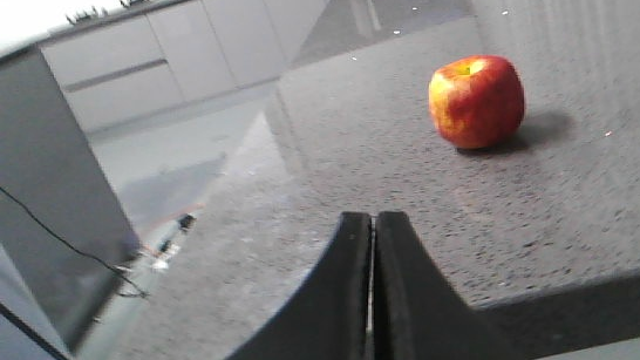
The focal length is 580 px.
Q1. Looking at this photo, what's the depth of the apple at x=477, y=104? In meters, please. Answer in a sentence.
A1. Along the camera's viewing axis, the apple at x=477, y=104 is 0.405 m out.

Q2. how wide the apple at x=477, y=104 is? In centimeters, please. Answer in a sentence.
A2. The physical width of the apple at x=477, y=104 comes out to 6.8 cm.

